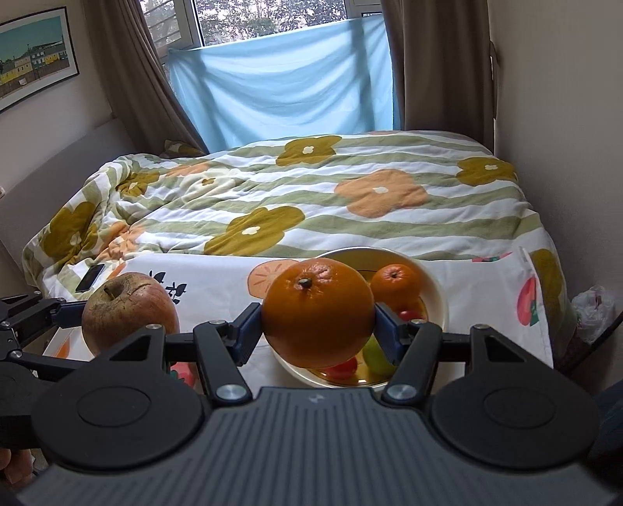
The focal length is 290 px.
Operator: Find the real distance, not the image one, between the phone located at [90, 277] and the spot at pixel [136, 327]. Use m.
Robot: 0.970 m.
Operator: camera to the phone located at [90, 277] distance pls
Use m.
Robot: 0.803 m.
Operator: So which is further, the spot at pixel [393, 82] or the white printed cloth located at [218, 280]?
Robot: The spot at pixel [393, 82].
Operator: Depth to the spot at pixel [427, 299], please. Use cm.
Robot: 31.9 cm.
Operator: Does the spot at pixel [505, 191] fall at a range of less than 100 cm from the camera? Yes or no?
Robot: Yes.
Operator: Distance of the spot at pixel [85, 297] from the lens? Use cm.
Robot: 71.3 cm.
